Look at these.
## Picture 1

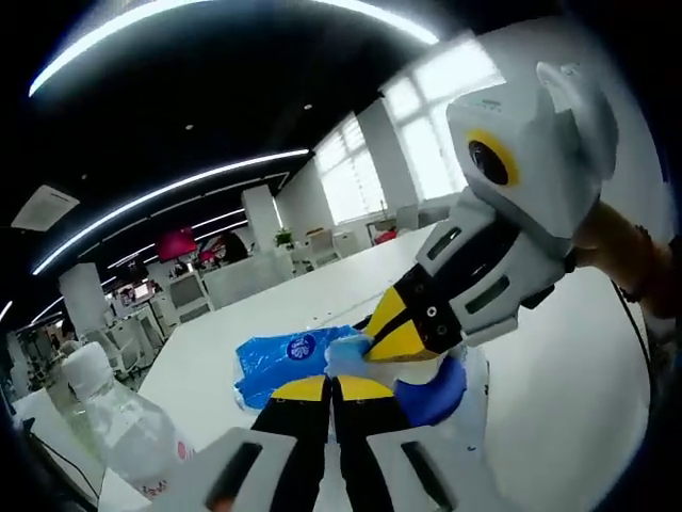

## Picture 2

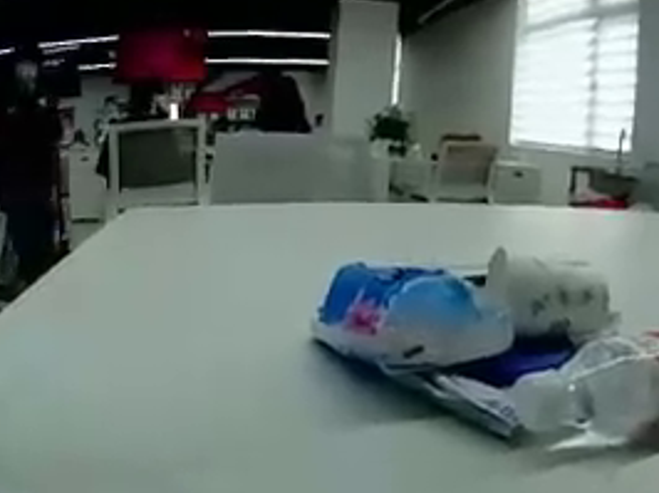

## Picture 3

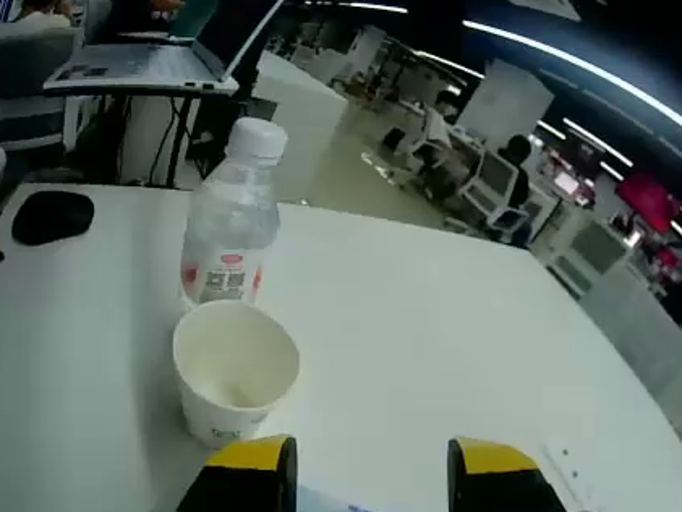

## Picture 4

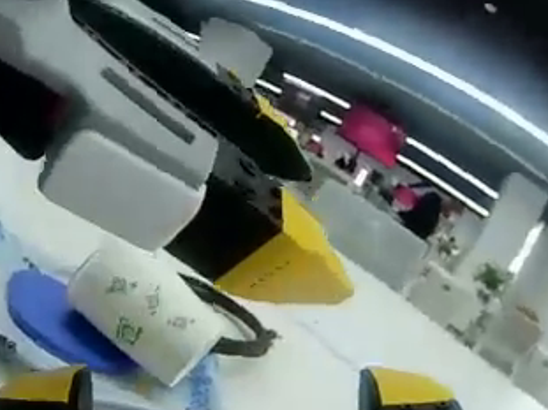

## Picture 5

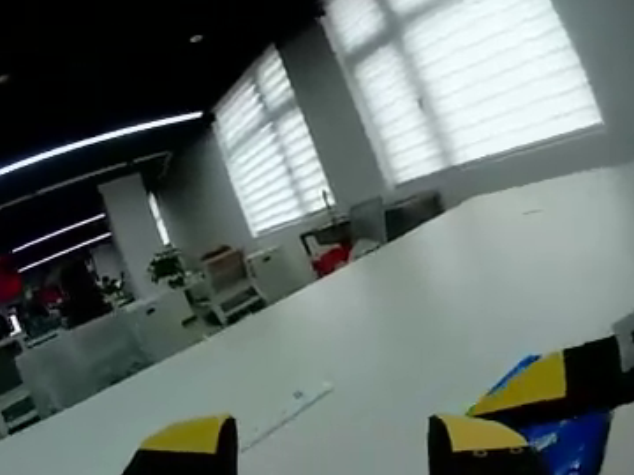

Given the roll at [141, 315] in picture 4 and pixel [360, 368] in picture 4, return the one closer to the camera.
The roll at [141, 315] in picture 4

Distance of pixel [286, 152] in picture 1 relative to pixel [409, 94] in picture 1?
Approximately 2.7 m

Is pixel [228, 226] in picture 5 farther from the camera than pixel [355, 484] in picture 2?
Yep

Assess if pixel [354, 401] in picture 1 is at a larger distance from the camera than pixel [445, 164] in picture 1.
Nope

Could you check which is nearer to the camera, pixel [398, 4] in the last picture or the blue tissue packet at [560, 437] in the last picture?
The blue tissue packet at [560, 437] in the last picture

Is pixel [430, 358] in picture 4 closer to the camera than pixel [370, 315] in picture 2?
Nope

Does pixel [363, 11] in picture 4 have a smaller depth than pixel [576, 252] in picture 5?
Nope

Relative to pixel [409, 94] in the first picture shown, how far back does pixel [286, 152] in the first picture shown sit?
Approximately 1.9 m

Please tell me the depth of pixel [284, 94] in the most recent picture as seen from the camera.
Approximately 3.6 m

